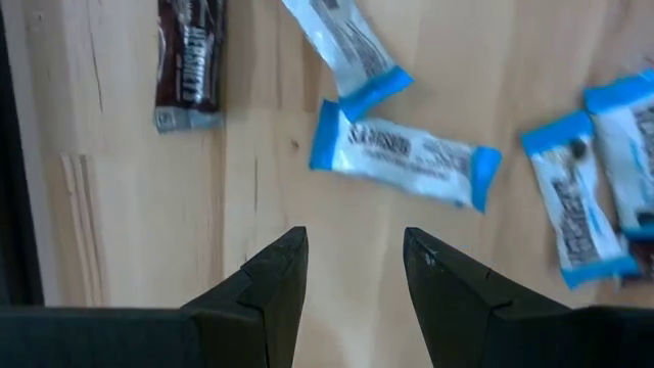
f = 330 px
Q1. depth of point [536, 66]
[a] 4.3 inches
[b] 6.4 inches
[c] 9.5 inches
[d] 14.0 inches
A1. b

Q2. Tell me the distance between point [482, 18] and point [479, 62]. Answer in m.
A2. 0.020 metres.

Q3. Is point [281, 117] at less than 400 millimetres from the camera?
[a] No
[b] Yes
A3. b

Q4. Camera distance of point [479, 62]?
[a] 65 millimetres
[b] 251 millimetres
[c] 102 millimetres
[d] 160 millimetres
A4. d

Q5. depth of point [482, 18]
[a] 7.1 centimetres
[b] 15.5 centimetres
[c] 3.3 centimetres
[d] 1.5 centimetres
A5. b

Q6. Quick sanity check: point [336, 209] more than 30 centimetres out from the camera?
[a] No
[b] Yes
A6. a

